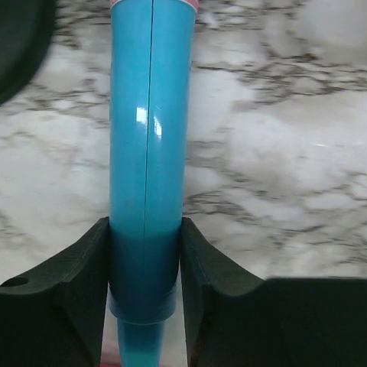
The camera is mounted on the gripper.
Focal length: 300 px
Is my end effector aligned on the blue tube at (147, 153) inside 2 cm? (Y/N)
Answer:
N
